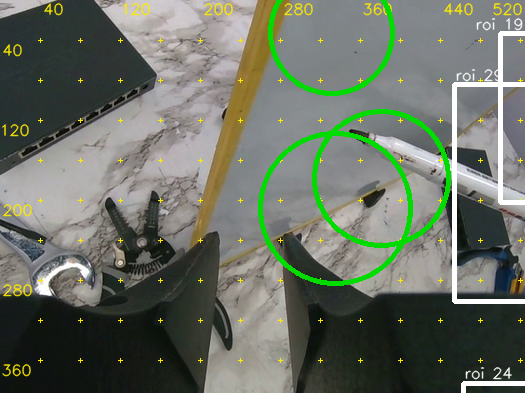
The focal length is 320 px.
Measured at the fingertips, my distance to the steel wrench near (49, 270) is 0.198 m.
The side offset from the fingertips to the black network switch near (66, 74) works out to 0.166 m to the left.
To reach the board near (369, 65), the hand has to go right.
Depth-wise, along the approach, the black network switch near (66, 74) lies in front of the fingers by 0.181 m.
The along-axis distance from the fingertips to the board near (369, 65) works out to 0.044 m.
